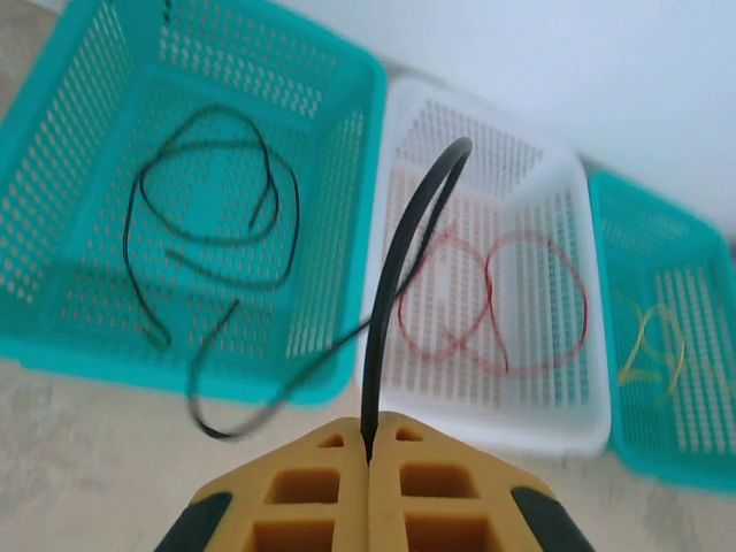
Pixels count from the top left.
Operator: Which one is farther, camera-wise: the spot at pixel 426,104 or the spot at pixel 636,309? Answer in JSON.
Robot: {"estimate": "spot at pixel 636,309"}
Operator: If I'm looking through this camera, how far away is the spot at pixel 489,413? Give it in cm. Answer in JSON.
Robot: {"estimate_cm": 48.5}
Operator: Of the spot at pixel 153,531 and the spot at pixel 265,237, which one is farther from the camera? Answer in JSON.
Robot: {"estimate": "spot at pixel 265,237"}
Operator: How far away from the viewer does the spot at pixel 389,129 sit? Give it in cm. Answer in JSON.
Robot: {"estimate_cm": 42.8}
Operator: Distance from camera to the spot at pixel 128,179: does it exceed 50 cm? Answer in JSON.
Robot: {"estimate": false}
